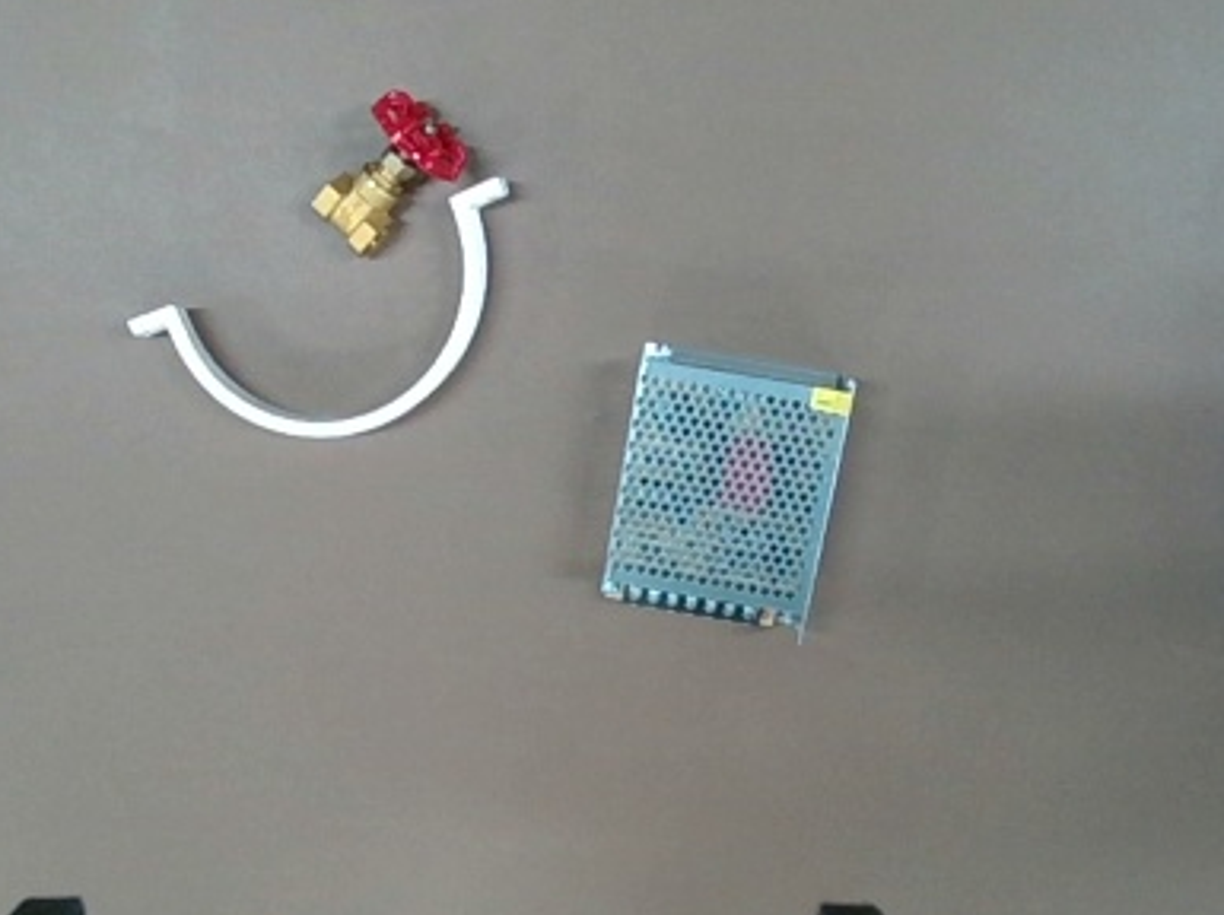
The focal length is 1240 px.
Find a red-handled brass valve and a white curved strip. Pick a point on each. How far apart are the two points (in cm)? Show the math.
Red-handled brass valve: at (360, 198), depth ≈ 58.6 cm
White curved strip: at (465, 204), depth ≈ 58.2 cm
Difference across the image ≈ 5.0 cm
Depth difference = 58.6 - 58.2 = 0.4 cm
Total distance = sqrt(difference across the image^2 + depth difference^2) = sqrt(5.0^2 + 0.4^2) = 5.0 cm
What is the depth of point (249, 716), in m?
0.664
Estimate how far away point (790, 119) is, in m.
0.585
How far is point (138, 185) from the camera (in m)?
0.617
